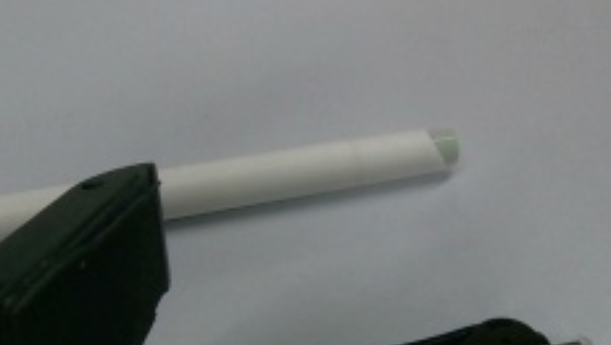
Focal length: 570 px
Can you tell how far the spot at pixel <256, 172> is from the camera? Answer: Around 5.9 inches.
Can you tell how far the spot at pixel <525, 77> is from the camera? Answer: Around 7.2 inches.
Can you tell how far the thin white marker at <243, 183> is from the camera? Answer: Around 5.8 inches.
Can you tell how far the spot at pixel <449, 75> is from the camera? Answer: Around 7.2 inches.
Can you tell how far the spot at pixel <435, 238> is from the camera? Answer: Around 5.9 inches.
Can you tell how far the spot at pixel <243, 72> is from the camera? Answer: Around 7.2 inches.
